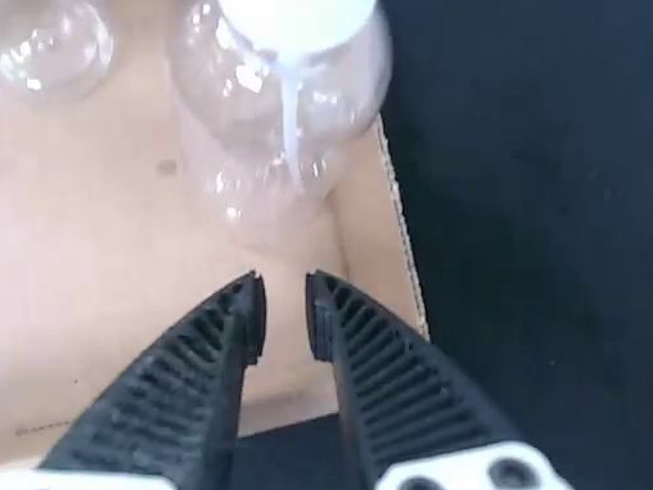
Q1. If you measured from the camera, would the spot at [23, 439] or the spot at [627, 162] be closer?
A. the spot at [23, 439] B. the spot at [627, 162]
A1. A. the spot at [23, 439]

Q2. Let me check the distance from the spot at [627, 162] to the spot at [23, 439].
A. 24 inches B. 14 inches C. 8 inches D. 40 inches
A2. C. 8 inches

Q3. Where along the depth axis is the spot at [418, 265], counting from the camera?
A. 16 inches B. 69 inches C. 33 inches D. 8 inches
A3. D. 8 inches

